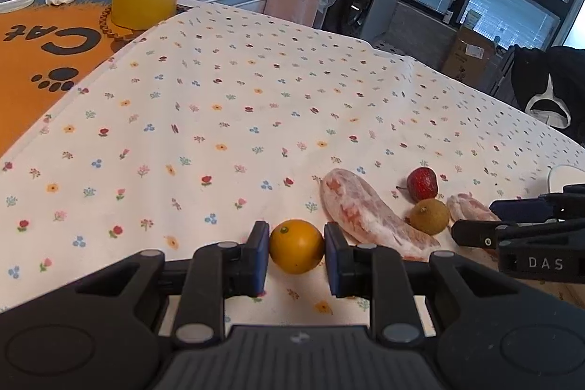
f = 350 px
Horizontally in the photo, is the path from the plate seen at (563, 175) to the small orange seen at (297, 248) to the right or to the left? Answer: Left
To be placed on the small orange seen at (297, 248), does the plate seen at (563, 175) have to go down or up in the frame? Answer: Down
The plate seen at (563, 175) is where the small orange seen at (297, 248) needs to go. Does it have to move closer to the camera or farther from the camera? Answer: Farther
